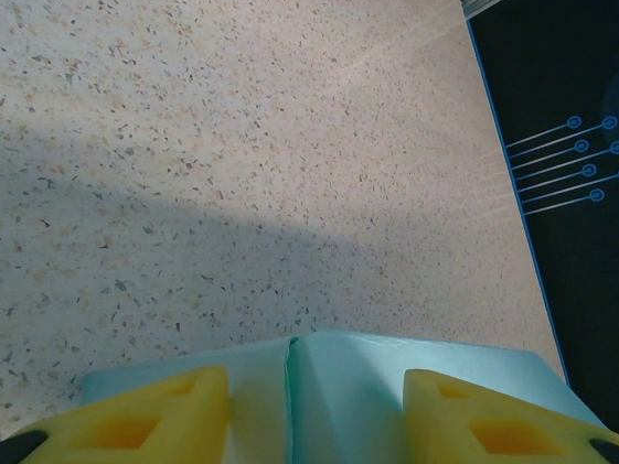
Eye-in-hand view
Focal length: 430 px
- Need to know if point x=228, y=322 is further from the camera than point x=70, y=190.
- yes
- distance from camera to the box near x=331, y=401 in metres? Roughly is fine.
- roughly 0.08m
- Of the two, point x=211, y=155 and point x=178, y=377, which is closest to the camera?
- point x=178, y=377
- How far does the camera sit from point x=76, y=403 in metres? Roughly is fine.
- roughly 0.14m
